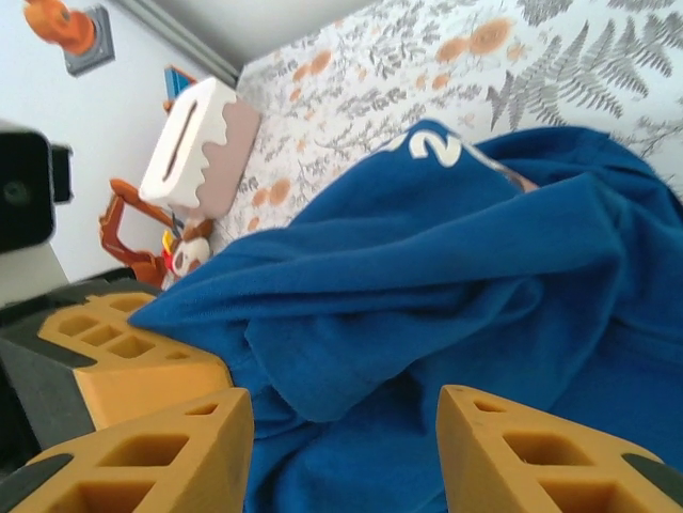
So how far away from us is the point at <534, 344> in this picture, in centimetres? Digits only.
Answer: 14.6
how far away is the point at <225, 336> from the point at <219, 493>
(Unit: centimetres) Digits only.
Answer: 6.0
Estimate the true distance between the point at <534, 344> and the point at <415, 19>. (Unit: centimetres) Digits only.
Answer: 46.1
